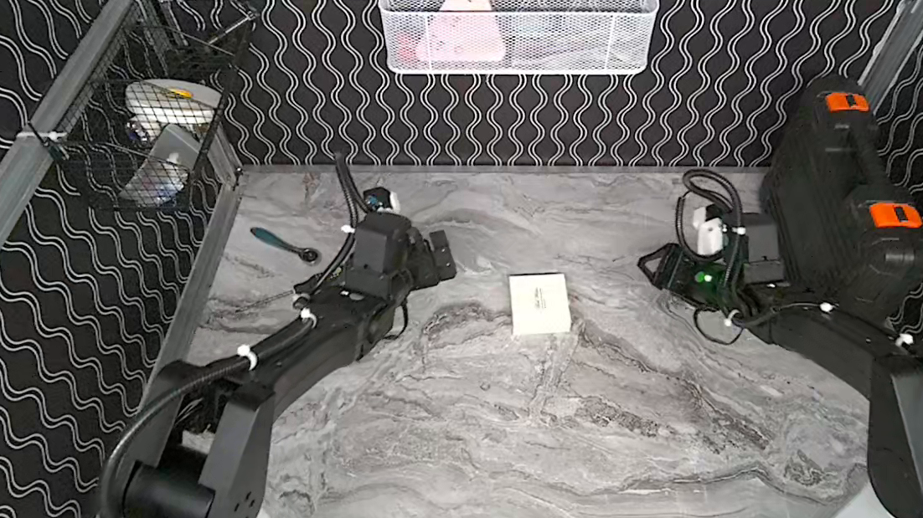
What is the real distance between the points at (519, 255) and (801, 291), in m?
0.506
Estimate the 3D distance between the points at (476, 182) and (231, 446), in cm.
81.3
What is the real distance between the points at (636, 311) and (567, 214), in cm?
23.3
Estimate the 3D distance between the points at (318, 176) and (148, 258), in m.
0.342
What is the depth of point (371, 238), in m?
0.702
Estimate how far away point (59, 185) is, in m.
0.791
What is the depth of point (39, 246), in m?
0.751
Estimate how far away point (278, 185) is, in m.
1.212
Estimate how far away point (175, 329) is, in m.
1.065
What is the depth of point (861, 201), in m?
0.816
